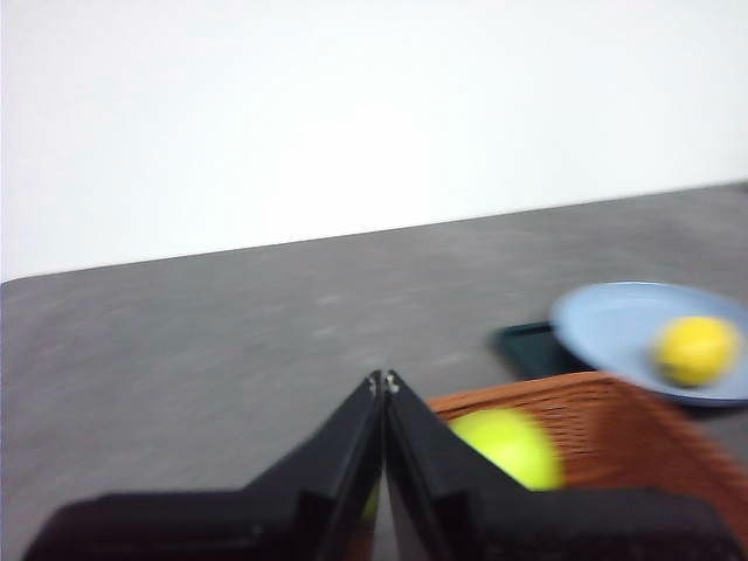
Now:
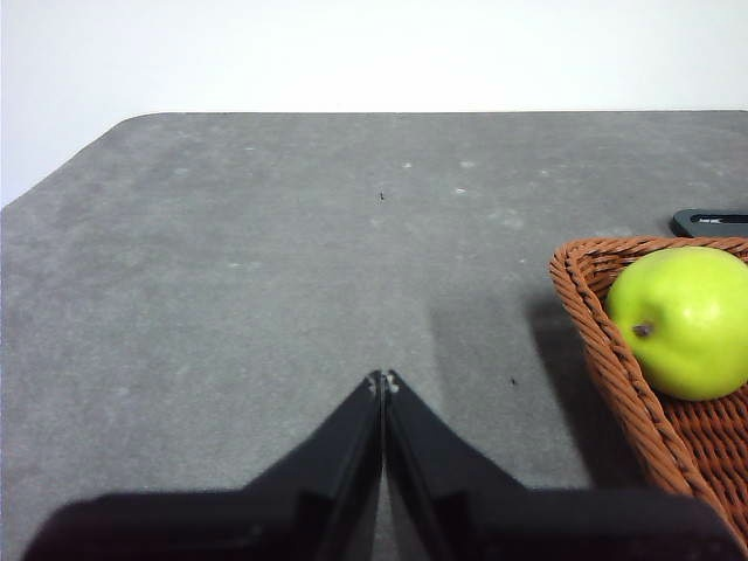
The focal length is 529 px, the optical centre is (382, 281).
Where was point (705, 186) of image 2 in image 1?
[516, 296]
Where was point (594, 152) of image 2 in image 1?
[430, 271]
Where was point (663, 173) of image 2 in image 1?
[484, 287]
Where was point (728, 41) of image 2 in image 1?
[523, 158]
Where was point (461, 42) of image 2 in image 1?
[305, 185]
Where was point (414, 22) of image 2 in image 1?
[261, 174]
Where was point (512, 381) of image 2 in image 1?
hidden
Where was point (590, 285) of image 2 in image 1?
hidden
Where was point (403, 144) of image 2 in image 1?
[266, 285]
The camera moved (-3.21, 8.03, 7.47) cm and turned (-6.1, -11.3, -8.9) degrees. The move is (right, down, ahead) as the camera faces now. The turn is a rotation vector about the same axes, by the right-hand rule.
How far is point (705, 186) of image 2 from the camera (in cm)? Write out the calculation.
In image 1: (516, 296)
Lens distortion: small
Without the rotation = (516, 296) rotated by (6.1, 11.3, 8.9) degrees = (634, 269)
Parallax in y = 269 - 186 = 83 px
Pixels from centre = 269 - 281 = -12 px
Depth = (focal length * move down - pixels from centre * move ahead) / parallax = (529 * 8.03 - (-12) * 7.47) / 83 = (4247.87 - (-89.64)) / 83 = 4337.51 / 83 = 52.3 cm
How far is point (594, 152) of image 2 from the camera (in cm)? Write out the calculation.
In image 1: (430, 271)
Lens distortion: small
Without the rotation = (430, 271) rotated by (6.1, 11.3, 8.9) degrees = (544, 229)
Parallax in y = 229 - 152 = 77 px
Pixels from centre = 229 - 281 = -52 px
Depth = (focal length * move down - pixels from centre * move ahead) / parallax = (529 * 8.03 - (-52) * 7.47) / 77 = (4247.87 - (-388.44)) / 77 = 4636.31 / 77 = 60.2 cm
